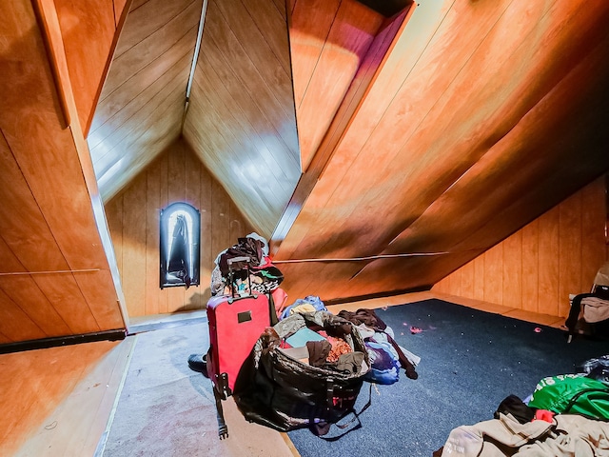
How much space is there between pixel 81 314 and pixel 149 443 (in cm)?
170

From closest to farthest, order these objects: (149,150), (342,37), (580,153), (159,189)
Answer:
(342,37) < (580,153) < (149,150) < (159,189)

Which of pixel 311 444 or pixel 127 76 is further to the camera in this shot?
pixel 127 76

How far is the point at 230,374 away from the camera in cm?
165

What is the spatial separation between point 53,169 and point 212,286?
126 centimetres

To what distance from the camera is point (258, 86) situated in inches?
71.6

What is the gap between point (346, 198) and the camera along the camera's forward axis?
2273mm

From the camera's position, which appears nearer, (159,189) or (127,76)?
(127,76)

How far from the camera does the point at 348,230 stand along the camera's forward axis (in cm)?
273

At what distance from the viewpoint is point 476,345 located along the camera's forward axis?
8.23 feet

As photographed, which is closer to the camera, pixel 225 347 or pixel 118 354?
pixel 225 347

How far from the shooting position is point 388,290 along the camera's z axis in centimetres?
439

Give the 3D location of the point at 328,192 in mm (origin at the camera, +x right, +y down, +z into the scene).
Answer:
(191, -281, 2131)

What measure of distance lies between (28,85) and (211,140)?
2.04 metres

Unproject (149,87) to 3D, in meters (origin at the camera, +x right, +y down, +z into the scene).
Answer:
(-1.18, -1.08, 2.06)

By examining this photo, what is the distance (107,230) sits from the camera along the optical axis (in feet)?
6.86

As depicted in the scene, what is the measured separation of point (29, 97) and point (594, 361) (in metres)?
3.45

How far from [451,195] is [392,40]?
188 cm

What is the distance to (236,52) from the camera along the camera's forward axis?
5.83 feet

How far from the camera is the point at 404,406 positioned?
1623 mm

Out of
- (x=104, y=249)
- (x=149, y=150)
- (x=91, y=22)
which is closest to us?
(x=91, y=22)

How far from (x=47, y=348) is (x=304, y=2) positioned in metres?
3.34

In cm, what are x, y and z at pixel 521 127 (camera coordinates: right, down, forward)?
(179, -83, 222)
